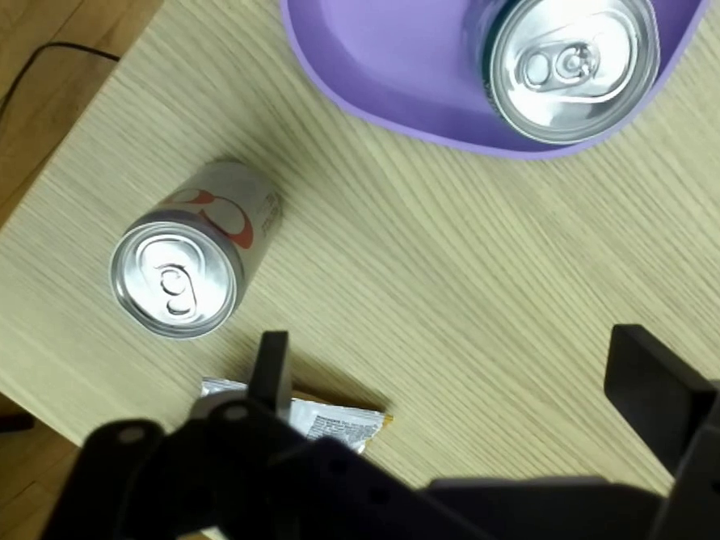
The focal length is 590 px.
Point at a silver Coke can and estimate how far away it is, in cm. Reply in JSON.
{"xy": [179, 275], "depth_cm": 24.2}
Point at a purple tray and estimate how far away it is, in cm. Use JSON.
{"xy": [381, 73], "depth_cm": 29.9}
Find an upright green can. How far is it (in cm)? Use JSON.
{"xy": [571, 69], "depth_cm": 19.2}
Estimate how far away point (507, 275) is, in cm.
34.0
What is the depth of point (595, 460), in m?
0.389
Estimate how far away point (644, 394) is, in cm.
14.2
